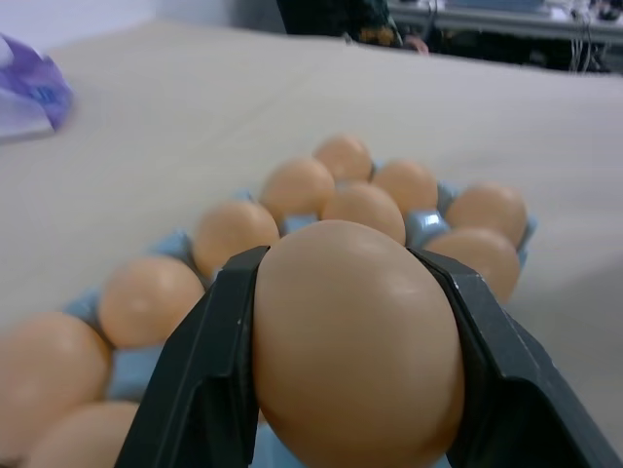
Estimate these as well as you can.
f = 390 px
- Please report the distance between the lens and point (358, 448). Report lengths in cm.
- About 6.1cm from the camera.
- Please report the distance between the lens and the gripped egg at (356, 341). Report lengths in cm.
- About 6.3cm from the camera.
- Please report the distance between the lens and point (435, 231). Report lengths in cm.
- About 19.2cm from the camera.
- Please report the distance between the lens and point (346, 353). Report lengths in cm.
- About 6.3cm from the camera.
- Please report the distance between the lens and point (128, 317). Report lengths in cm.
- About 13.8cm from the camera.
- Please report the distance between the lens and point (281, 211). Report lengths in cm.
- About 20.7cm from the camera.
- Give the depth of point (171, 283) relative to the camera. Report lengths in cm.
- Its depth is about 14.7cm.
